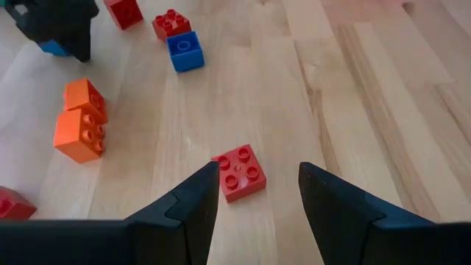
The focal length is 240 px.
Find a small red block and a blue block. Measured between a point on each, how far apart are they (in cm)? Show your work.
Small red block: at (171, 24), depth ~ 26.0 cm
Blue block: at (185, 51), depth ~ 24.0 cm
Gap in the image plane ~ 4.2 cm
Depth gap = 26.0 - 24.0 = 2.0 cm
Total distance = sqrt(gap in the image plane**2 + depth gap**2) = sqrt(4.2**2 + 2.0**2) = 4.7 cm
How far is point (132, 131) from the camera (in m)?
0.218
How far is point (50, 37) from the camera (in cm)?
18.5
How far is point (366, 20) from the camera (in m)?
0.277
